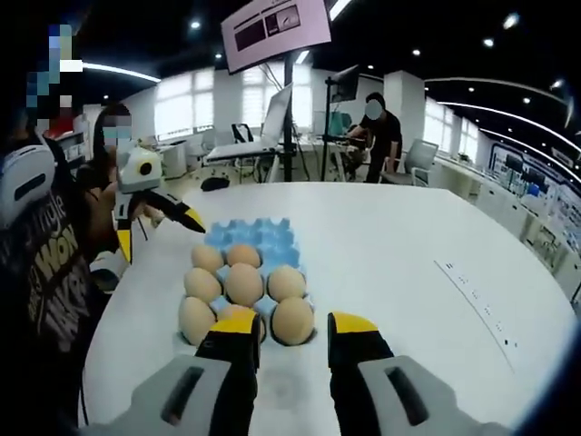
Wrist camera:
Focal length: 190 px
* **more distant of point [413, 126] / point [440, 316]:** point [413, 126]
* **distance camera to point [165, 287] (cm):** 22.3
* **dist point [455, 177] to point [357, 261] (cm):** 301.2
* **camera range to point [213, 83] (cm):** 308.3
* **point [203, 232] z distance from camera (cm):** 29.0
